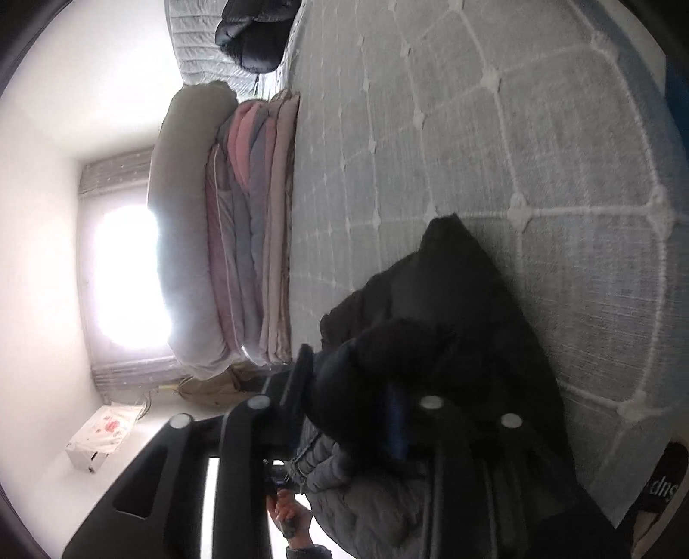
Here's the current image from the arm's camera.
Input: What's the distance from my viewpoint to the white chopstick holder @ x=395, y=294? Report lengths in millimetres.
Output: Not in this picture
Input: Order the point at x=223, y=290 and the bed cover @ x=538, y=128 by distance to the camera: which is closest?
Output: The bed cover @ x=538, y=128
